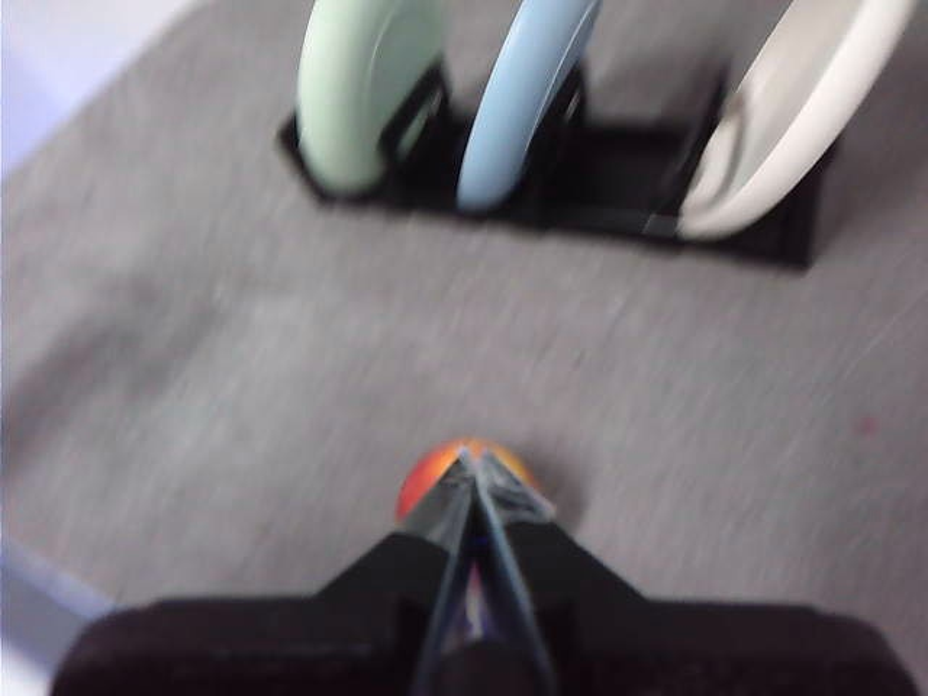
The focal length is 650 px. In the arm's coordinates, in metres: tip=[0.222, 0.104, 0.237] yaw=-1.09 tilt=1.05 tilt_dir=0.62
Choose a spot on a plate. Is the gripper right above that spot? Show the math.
Plate: pixel (548, 32)
Where the gripper would land: (586, 694)
Offset right in the picture ≈ 0.025 m, after correcting for the viewing angle (in raw pixels, the point is left of the landing spot)
Offset up in the picture ≈ 0.284 m
Picture right, in the arm's axes = (cos(yaw), sin(yaw)) = (cos(-1.09), sin(-1.09)) = (0.462, -0.887)
Picture up, in the arm's axes = (-sin(yaw), cos(yaw)) = (0.887, 0.462)
Move = offset right × picture right + offset up × picture up = 0.025 × (0.462, -0.887) + 0.284 × (0.887, 0.462) = (0.263, 0.109) m
New position = tip + move = (0.222, 0.104) + (0.263, 0.109) = (0.485, 0.213) m
Distance to move = √(0.263² + 0.109²) = 0.285 m
Lined up (within 0.02 m)? 0.285 ≥ 0.02, so no
